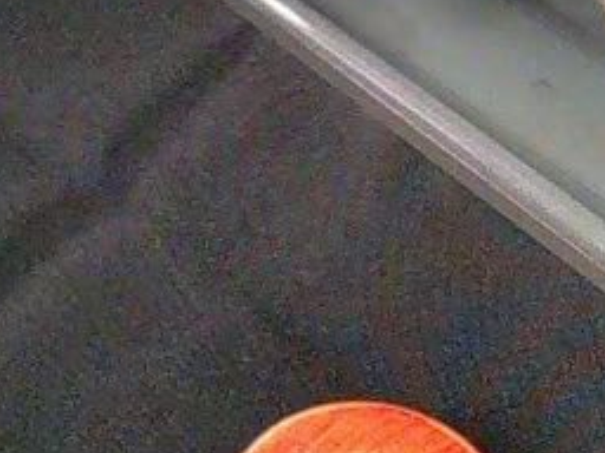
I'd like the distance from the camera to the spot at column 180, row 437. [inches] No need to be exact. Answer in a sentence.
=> The spot at column 180, row 437 appears at a camera distance of 8 inches.
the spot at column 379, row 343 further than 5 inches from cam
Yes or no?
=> yes
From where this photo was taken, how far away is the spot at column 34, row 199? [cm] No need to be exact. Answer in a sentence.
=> The camera is separated from the spot at column 34, row 199 by 23 centimeters.
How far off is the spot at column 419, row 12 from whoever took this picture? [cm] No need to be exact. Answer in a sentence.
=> The camera sees the spot at column 419, row 12 at a depth of 25 centimeters.
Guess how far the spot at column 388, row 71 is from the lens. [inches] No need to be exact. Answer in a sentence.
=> The camera is separated from the spot at column 388, row 71 by 9 inches.
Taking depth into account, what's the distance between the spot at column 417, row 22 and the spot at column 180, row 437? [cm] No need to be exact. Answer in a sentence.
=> As the crow flies, the spot at column 417, row 22 to the spot at column 180, row 437 is 12 centimeters.
